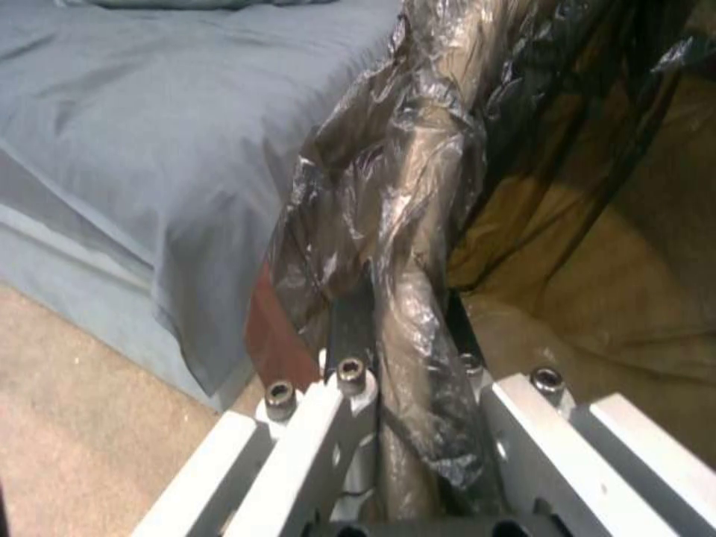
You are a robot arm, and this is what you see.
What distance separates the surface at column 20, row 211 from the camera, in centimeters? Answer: 44.2 cm
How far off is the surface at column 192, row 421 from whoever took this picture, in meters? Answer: 0.531 m
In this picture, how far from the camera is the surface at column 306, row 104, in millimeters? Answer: 475 mm
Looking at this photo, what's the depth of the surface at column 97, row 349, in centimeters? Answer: 61.3 cm
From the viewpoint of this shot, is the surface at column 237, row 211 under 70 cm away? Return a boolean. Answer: true
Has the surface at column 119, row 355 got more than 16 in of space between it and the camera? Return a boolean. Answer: true
